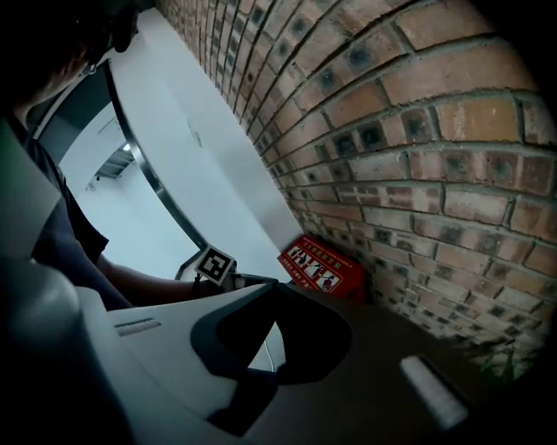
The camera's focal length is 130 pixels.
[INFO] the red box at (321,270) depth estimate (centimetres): 44.9
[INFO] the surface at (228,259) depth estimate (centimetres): 25.9
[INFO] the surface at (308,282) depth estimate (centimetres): 44.2
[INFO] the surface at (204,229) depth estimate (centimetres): 72.1
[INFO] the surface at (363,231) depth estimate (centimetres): 34.4
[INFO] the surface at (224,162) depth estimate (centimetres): 59.2
